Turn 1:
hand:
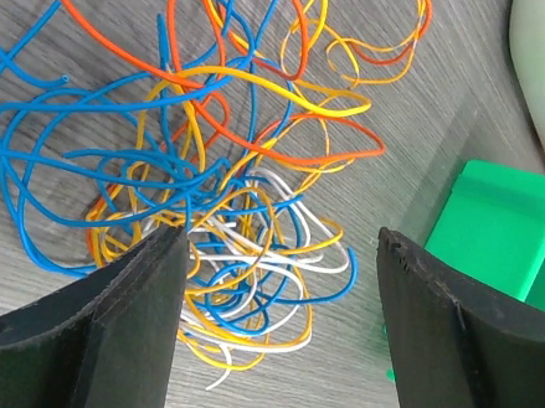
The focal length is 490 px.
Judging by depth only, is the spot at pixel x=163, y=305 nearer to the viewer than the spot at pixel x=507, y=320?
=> no
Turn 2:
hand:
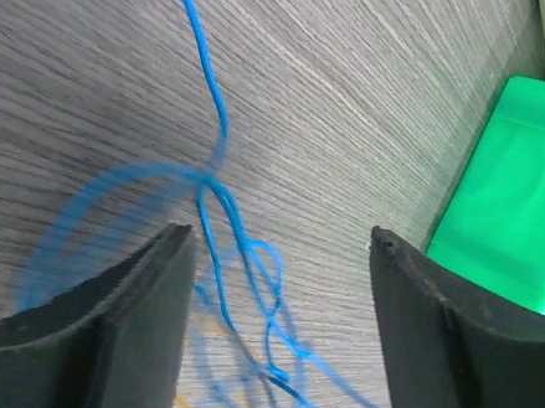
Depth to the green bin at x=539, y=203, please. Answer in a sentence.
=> The z-distance from the camera to the green bin at x=539, y=203 is 0.27 m.
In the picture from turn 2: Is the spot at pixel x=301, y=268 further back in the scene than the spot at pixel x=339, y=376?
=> no
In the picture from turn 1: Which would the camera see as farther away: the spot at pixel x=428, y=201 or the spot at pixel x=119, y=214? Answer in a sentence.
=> Comparing how far the spot at pixel x=428, y=201 and the spot at pixel x=119, y=214 are from the camera, the farther is the spot at pixel x=428, y=201.
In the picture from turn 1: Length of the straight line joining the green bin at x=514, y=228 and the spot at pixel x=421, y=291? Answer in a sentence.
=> A string stretched from the green bin at x=514, y=228 to the spot at pixel x=421, y=291 would measure 0.25 m.
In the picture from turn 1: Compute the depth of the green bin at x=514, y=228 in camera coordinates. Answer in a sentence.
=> As far as I can tell, the green bin at x=514, y=228 is 0.32 m from the camera.
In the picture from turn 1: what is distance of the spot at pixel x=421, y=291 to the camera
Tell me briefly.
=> The depth of the spot at pixel x=421, y=291 is 0.10 m.
